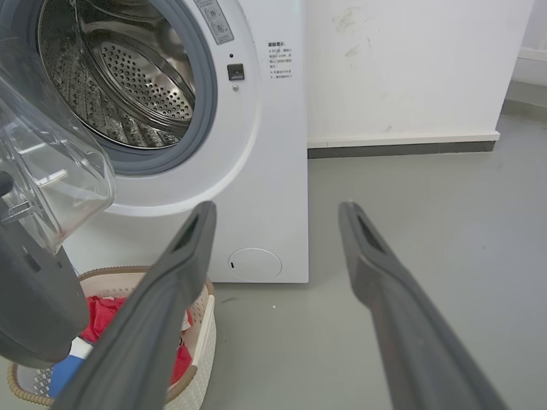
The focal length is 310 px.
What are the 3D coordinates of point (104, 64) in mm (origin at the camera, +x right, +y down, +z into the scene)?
(-442, -367, 793)

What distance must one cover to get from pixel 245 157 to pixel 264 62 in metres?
0.150

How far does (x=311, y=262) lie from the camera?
0.772m

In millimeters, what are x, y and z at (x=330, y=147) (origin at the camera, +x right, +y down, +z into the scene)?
(205, -211, 1136)

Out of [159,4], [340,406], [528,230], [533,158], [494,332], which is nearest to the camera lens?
[159,4]

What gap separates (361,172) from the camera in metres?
1.074

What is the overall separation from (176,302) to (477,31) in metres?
1.151

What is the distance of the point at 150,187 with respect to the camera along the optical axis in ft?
1.864

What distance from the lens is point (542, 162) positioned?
40.16 inches

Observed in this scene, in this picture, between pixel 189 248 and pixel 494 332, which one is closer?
pixel 189 248

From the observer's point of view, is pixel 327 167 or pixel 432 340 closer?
pixel 432 340

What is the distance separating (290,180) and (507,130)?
1165 mm

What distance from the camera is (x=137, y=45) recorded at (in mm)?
762

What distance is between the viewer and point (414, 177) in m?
1.022

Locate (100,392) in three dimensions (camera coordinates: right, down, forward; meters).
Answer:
(-0.032, 0.034, 0.057)

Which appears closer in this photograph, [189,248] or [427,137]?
[189,248]

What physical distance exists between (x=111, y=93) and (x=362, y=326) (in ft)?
2.728

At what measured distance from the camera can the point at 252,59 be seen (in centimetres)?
41.7

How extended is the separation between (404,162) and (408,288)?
44.07 inches

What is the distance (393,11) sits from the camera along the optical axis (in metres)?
0.868

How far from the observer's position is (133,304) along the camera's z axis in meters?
0.074

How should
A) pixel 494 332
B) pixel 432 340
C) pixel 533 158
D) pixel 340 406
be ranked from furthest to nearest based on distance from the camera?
1. pixel 533 158
2. pixel 494 332
3. pixel 340 406
4. pixel 432 340

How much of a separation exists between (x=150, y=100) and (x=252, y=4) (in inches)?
22.71
